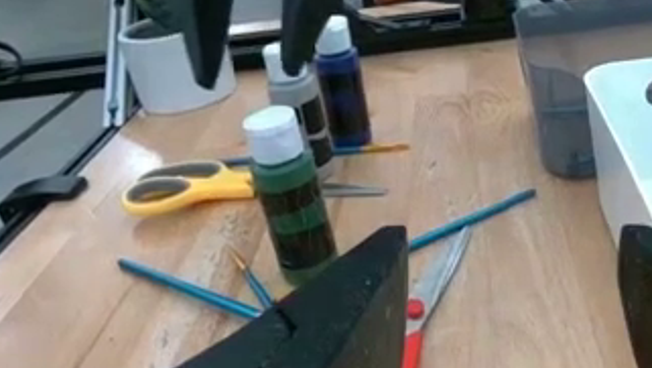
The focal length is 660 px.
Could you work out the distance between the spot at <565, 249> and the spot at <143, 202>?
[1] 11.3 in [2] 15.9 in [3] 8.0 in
[1]
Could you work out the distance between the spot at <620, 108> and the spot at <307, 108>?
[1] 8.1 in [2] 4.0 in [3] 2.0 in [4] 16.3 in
[1]
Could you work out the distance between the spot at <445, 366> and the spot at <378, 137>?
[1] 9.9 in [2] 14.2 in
[1]
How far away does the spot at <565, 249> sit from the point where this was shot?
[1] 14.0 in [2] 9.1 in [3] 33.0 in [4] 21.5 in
[1]
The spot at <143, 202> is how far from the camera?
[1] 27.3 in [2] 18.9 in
[2]
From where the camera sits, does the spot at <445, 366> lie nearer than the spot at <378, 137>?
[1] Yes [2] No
[1]
